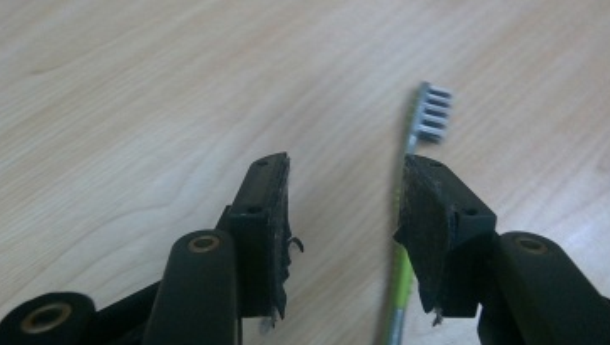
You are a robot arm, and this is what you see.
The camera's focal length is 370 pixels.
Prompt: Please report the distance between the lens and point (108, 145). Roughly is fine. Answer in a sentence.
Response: Measured from the camera, point (108, 145) is 19 centimeters away.

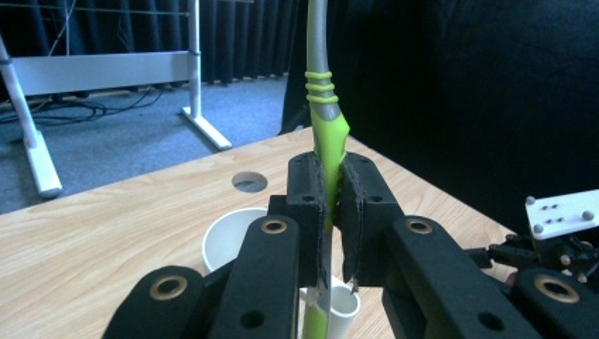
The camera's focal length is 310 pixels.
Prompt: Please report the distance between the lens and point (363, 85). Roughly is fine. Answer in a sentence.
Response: Measured from the camera, point (363, 85) is 138 centimeters away.

